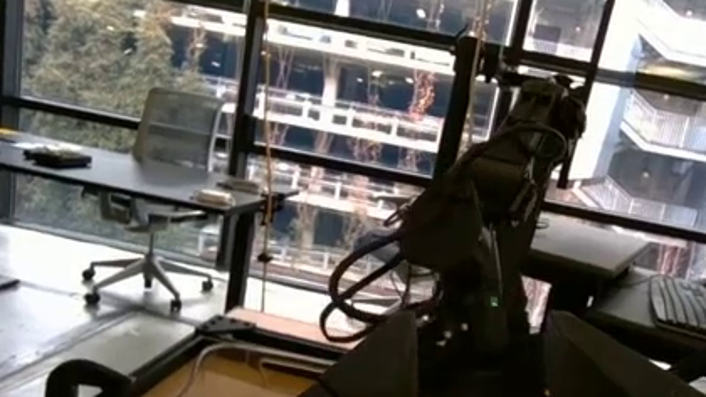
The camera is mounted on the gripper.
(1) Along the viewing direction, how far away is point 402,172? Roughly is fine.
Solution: It's roughly 334 centimeters from the lens.
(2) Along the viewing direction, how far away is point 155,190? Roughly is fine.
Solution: It's roughly 211 centimeters from the lens.
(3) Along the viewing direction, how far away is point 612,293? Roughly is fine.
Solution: It's roughly 108 centimeters from the lens.
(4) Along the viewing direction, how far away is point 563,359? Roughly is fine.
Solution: It's roughly 9 centimeters from the lens.
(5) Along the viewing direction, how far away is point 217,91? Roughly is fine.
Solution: It's roughly 352 centimeters from the lens.
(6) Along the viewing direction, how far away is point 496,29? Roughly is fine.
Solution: It's roughly 317 centimeters from the lens.
